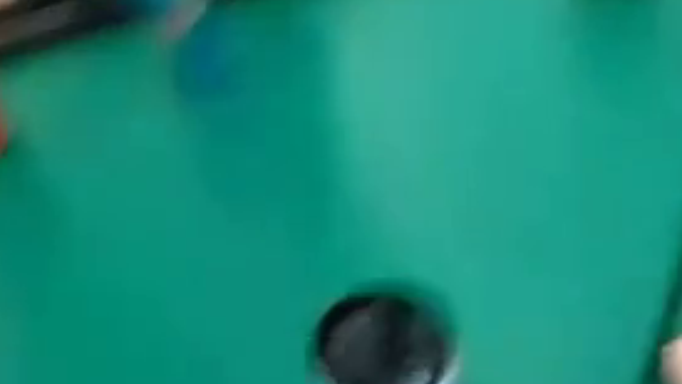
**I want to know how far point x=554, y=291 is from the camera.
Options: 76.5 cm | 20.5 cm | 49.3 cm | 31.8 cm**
49.3 cm

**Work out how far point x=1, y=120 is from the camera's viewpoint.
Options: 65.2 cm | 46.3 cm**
65.2 cm

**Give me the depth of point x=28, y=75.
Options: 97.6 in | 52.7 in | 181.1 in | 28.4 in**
28.4 in

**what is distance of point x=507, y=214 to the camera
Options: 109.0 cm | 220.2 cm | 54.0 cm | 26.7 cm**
54.0 cm

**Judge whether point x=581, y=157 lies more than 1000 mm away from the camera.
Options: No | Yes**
No

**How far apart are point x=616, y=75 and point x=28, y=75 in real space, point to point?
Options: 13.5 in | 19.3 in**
19.3 in

